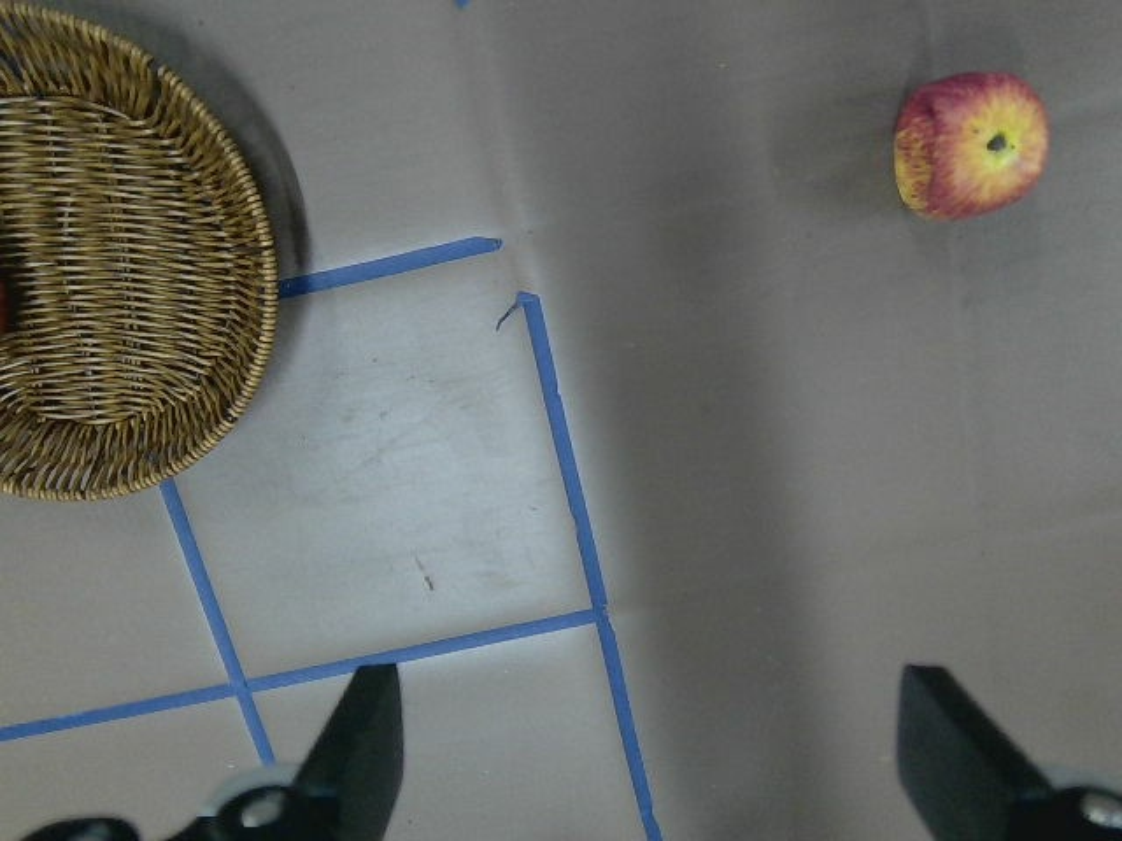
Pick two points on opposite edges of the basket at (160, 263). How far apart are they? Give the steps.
True size ≈ 22.2 cm
Opposite edges: (139, 48), (139, 489)
Size in pixels = 489 − 48 = 441 px
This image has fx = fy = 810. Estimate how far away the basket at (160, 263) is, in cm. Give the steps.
Depth = focal length × true size ÷ size in pixels = 810 × 22.2 ÷ 441 = 40.8 cm
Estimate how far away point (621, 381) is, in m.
0.465
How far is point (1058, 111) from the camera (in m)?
0.435
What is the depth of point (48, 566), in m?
0.485
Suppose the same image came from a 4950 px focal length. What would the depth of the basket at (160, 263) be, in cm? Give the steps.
Depth = focal length × true size ÷ size in pixels = 4950 × 22.2 ÷ 441 = 249.2 cm
